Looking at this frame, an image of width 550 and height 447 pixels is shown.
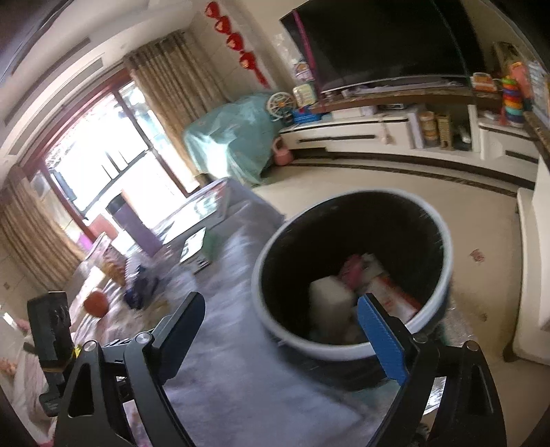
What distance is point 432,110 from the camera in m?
0.779

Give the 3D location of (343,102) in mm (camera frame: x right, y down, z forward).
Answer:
(391, -807, 1052)

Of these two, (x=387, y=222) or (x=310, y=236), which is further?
(x=310, y=236)

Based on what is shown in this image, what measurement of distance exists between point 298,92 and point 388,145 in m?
0.851

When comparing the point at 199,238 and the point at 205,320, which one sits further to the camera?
the point at 199,238

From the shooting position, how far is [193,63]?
171.7 cm

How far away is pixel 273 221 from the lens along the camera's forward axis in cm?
43.1

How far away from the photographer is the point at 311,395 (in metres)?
0.149

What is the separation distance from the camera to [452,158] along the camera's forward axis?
747 mm

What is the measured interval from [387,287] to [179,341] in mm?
208

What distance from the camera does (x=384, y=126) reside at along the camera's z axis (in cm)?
95.6

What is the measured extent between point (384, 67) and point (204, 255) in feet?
4.309

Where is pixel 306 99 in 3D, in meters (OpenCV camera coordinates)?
(0.211, -1.043, 1.370)

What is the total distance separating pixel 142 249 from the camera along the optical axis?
47.4 cm

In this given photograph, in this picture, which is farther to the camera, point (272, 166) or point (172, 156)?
point (172, 156)

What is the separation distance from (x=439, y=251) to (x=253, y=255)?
8.77 inches

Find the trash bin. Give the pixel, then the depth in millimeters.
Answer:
[271,309], 190 millimeters

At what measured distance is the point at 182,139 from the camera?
2.004 meters
